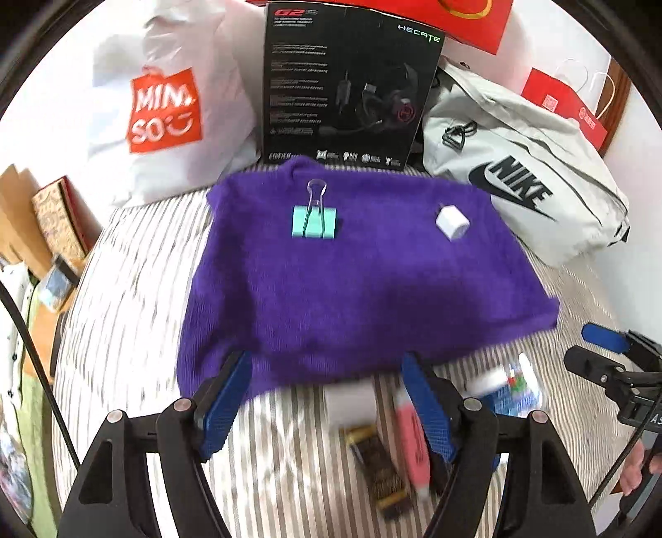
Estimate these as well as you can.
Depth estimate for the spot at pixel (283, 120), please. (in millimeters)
Roughly 265 mm
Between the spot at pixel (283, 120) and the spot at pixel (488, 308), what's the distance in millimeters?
Roughly 322 mm
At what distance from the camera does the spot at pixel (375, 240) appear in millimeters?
Roughly 252 mm
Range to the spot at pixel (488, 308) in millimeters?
Roughly 223 mm
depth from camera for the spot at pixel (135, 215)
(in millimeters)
Roughly 251 mm
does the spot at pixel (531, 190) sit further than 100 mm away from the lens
Yes
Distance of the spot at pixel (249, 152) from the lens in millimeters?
Roughly 291 mm
